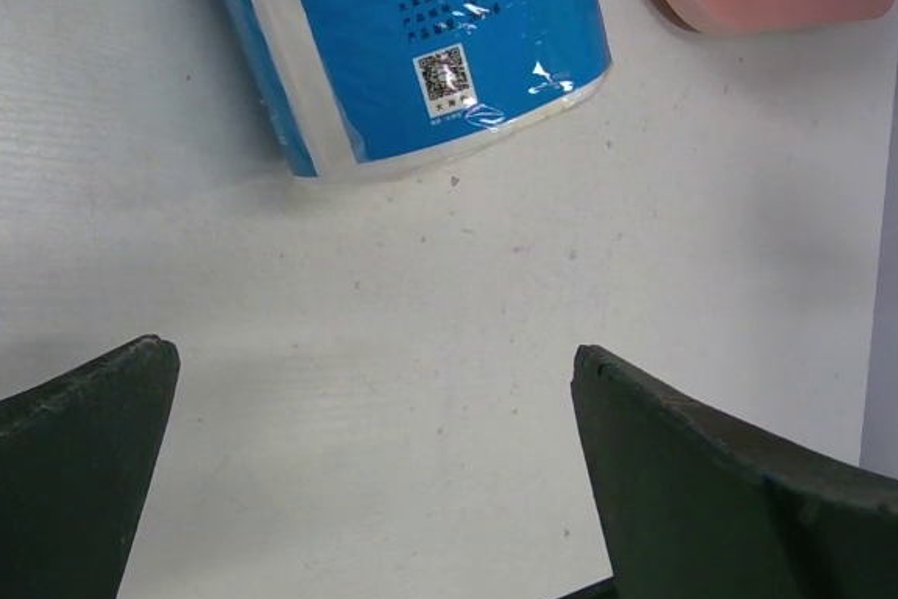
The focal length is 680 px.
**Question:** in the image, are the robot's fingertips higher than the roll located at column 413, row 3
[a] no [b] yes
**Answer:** [a] no

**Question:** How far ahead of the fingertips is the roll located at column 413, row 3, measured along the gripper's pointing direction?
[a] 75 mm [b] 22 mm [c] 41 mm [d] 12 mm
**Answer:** [a] 75 mm

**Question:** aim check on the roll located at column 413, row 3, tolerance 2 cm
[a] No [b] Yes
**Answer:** [a] No

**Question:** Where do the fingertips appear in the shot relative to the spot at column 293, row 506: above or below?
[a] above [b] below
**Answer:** [a] above

